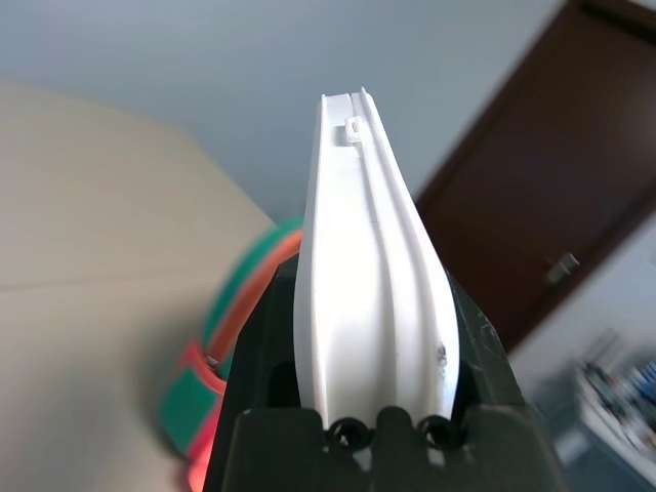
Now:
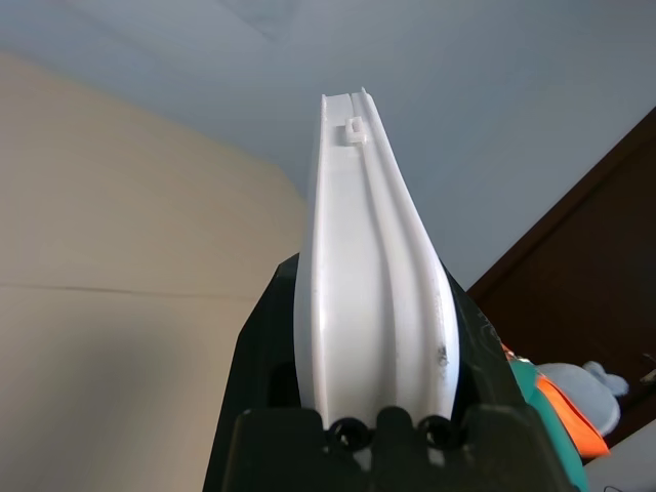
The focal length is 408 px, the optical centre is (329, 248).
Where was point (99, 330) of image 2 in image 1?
out of view
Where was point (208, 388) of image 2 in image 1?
[115, 364]
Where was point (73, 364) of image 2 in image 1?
out of view
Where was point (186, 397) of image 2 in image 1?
[89, 377]
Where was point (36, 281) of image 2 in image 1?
out of view
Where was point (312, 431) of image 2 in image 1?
on the gripper
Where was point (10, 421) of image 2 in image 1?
out of view
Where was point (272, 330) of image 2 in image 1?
on the gripper
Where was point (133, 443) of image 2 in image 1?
[31, 434]
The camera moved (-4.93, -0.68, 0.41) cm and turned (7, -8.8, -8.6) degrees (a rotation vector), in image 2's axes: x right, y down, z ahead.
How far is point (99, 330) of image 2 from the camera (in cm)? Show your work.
Match in image 1: out of view, so can't triangulate
Depth by eye: about 40.5 cm
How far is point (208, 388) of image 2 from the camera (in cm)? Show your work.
Match in image 1: (115, 364)
Lens distortion: small
Corrected for the turn = (115, 364) rotated by (-7, 8.8, 8.6) degrees = (165, 381)
Shift in x = 165 - 208 = -43 px
Pixels from centre = 165 - 329 = -164 px
Depth = (focal length * move right - pixels from centre * move ahead) / shift = (408 * (-4.93) - (-164) * 0.41) / (-43) = (-2011.44 - (-67.24)) / (-43) = -1944.2 / (-43) = 45.2 cm
